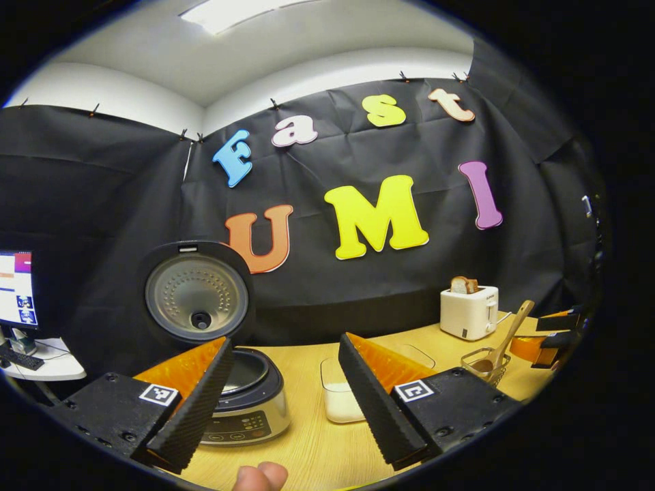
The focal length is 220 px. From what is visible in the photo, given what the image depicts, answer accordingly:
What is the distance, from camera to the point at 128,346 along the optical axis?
1.695 feet

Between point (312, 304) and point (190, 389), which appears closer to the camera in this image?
point (190, 389)

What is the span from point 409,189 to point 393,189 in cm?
5.9

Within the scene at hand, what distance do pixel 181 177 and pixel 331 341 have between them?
1171mm

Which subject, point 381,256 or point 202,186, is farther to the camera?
point 202,186

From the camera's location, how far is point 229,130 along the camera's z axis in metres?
0.956

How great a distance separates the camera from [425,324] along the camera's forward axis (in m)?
0.680

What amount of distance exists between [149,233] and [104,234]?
9.01 inches

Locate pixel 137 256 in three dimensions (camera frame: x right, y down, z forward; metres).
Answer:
(-0.805, 0.055, 0.668)

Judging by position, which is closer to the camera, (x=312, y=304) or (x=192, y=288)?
(x=192, y=288)

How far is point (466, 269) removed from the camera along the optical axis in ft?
2.111

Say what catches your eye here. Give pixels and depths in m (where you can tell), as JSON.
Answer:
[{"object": "rice cooker", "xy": [245, 402], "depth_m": 0.171}, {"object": "wire chopstick holder", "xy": [486, 365]}, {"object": "wooden spoon", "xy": [506, 337]}, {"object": "white toaster", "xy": [469, 311]}, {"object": "monitor", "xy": [3, 286]}]

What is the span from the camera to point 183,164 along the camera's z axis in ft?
3.089

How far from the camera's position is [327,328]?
73.3cm

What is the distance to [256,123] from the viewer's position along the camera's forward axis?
935 millimetres

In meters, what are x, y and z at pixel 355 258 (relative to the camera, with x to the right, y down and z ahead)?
(0.098, 0.049, 0.742)

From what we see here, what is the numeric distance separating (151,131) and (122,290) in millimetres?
950

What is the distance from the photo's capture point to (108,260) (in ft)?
1.770
